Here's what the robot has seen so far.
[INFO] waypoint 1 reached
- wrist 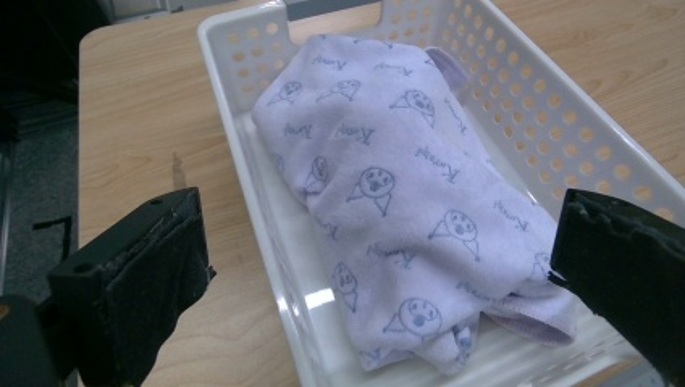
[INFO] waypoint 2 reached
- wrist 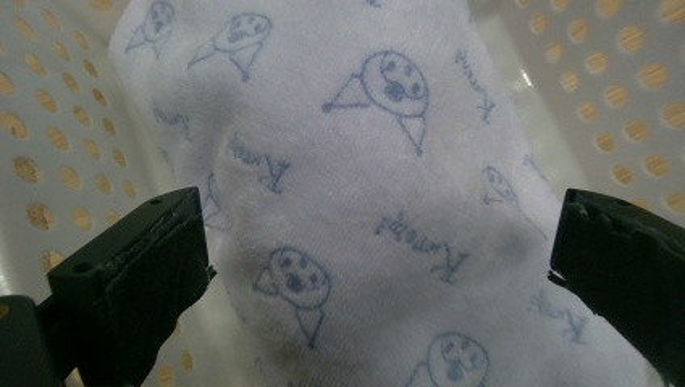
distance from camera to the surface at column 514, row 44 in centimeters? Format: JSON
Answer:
{"answer_cm": 17.4}
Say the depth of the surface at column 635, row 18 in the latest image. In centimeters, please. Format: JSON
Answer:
{"answer_cm": 12.1}
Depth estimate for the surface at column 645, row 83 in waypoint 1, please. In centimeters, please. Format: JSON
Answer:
{"answer_cm": 33.9}
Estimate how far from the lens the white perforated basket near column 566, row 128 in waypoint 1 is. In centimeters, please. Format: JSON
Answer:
{"answer_cm": 23.1}
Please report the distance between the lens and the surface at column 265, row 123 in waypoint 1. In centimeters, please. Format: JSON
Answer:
{"answer_cm": 26.0}
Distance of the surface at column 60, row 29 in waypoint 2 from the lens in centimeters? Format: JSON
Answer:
{"answer_cm": 14.7}
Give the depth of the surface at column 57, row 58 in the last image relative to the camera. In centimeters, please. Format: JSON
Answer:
{"answer_cm": 13.9}
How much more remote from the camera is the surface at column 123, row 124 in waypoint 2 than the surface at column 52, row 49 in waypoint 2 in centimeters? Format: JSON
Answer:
{"answer_cm": 2.5}
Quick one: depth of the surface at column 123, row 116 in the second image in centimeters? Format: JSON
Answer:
{"answer_cm": 16.6}
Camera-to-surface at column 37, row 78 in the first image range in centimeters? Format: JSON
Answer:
{"answer_cm": 106.7}
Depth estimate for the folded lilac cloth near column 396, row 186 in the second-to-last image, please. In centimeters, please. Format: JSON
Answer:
{"answer_cm": 18.9}
